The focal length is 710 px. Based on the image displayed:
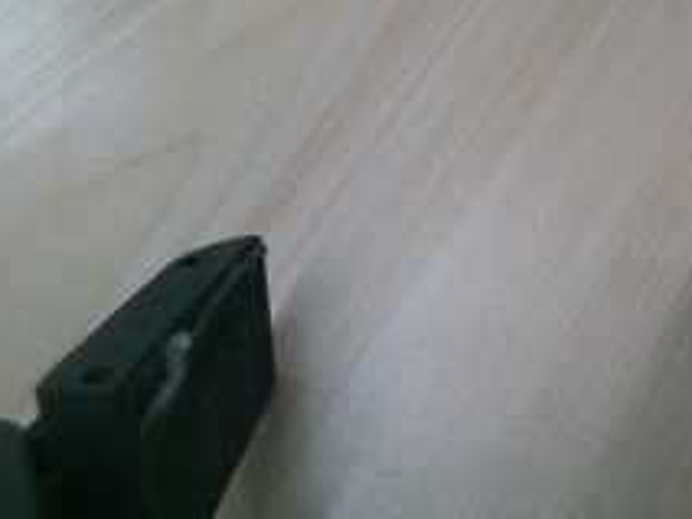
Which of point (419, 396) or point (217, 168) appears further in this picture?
point (217, 168)

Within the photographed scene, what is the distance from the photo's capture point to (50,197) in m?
0.130

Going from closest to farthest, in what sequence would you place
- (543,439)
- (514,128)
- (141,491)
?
(141,491), (543,439), (514,128)

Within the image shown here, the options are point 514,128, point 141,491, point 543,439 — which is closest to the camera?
point 141,491

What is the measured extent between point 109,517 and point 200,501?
0.039 feet

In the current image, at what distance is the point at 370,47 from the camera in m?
0.135

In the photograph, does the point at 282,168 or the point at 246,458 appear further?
the point at 282,168

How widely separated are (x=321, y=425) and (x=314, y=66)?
67mm

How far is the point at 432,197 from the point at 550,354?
0.033m

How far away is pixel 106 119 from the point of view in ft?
0.446

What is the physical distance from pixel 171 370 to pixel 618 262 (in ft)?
0.227

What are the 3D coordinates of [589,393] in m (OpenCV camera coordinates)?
(0.035, 0.019, 0.099)

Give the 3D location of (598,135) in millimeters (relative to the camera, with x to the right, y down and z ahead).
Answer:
(44, -22, 119)

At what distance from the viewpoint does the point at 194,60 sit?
0.140 metres

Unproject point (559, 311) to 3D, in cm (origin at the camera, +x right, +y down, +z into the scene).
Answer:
(3.3, 0.8, 10.5)

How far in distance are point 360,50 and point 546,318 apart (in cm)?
6.4

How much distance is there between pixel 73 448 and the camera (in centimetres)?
6.7

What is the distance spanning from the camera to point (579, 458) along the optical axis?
95 mm

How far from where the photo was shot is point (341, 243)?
11.7 centimetres

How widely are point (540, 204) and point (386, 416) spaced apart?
1.67 inches

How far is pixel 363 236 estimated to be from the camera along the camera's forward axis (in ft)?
0.383

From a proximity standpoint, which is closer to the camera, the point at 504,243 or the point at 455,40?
the point at 504,243

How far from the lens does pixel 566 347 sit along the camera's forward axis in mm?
103
